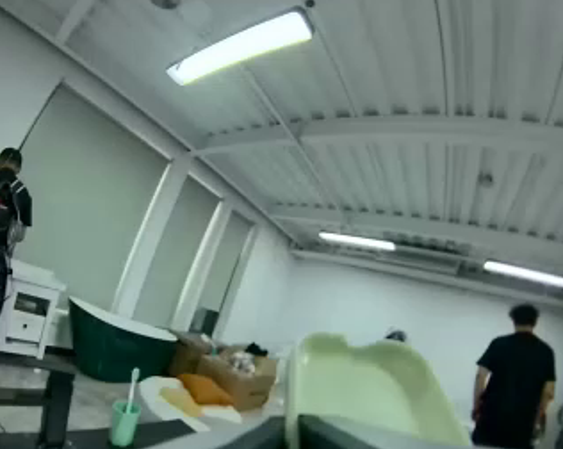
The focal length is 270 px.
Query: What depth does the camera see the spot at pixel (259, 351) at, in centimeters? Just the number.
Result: 285.4
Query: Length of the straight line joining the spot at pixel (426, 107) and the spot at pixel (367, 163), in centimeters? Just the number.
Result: 91.6
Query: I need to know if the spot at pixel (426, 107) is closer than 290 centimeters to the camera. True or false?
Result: true
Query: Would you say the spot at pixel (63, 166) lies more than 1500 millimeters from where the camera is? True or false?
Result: true
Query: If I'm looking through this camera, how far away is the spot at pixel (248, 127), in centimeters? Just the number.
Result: 279.0
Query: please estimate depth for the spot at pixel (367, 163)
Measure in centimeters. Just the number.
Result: 269.7
